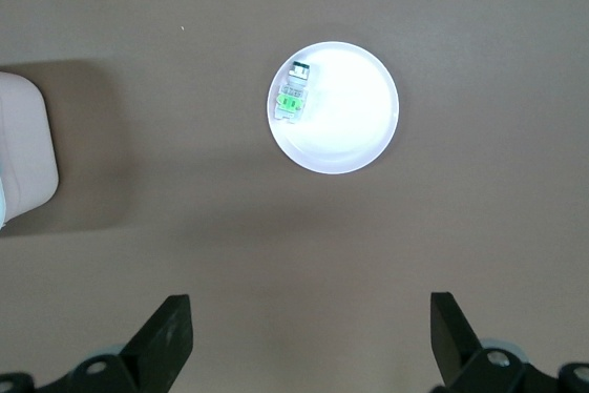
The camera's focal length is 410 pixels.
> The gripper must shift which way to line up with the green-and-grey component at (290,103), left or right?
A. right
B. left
B.
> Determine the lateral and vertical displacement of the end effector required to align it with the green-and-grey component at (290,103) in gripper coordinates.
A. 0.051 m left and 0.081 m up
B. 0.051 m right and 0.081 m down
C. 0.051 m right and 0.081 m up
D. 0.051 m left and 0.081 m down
A.
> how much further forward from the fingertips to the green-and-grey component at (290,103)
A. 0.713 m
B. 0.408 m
B.
